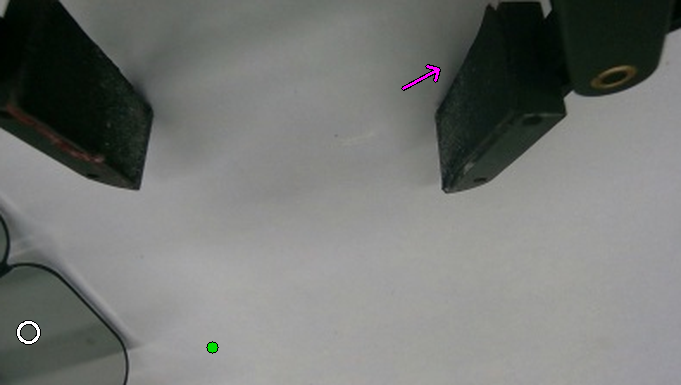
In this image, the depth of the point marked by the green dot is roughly 0.15 metres.
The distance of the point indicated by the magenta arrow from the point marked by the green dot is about 0.13 metres.
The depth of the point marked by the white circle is 0.14 metres.
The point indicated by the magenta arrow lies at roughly 0.10 metres from the camera.
